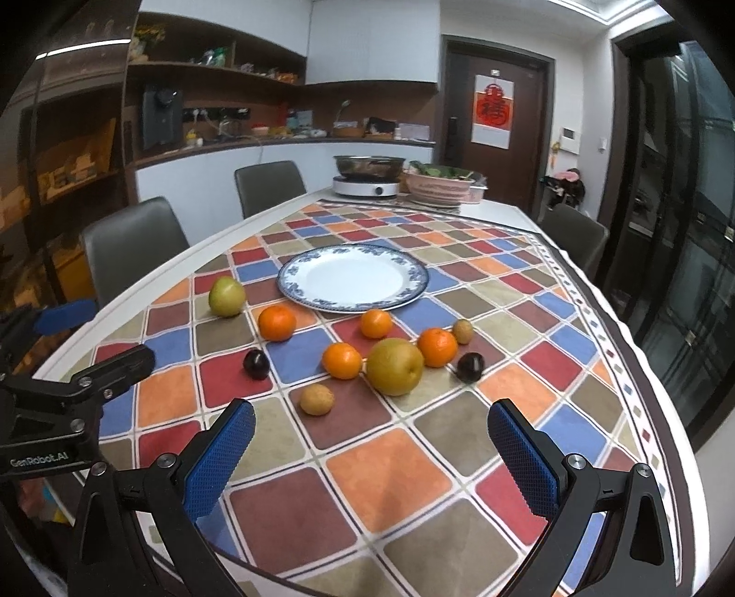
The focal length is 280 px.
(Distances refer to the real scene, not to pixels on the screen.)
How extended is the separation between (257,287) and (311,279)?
0.080 meters

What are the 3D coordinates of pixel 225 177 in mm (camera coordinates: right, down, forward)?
(-698, -664, 1104)

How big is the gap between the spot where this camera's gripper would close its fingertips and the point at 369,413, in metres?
0.101

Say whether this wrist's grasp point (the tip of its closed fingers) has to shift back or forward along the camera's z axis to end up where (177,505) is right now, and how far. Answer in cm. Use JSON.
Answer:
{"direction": "back", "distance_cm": 8.4}

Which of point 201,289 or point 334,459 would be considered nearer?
point 334,459

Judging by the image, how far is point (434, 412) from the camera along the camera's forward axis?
223mm

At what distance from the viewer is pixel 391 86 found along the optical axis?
5.589 feet

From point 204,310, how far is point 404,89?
231.2 cm

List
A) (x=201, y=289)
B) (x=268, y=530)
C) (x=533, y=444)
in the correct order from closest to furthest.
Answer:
(x=533, y=444), (x=268, y=530), (x=201, y=289)

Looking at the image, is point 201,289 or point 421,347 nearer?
point 421,347

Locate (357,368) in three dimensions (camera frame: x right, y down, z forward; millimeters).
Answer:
(-13, 44, 241)

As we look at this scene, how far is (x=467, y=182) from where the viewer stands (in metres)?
0.790

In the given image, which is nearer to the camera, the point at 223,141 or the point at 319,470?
the point at 319,470

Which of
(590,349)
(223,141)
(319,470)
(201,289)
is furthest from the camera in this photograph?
(223,141)

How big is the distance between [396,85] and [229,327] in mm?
2322

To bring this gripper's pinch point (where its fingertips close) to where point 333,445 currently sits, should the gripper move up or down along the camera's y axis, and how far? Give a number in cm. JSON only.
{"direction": "down", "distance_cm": 5.9}

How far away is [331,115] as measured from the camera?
1.934 metres

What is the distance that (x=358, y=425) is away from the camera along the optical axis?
0.210 metres

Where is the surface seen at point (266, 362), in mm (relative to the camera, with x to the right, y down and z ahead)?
(-95, 41, 242)

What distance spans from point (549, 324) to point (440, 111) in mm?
2169

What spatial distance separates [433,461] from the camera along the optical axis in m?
0.185

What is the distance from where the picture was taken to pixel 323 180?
206.0 cm

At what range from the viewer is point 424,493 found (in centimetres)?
16.4

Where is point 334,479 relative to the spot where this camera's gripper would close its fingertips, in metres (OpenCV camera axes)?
(-0.027, 0.075, 0.042)

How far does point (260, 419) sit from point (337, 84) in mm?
2351

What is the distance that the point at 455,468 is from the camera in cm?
17.9

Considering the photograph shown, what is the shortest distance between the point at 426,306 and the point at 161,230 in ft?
2.930
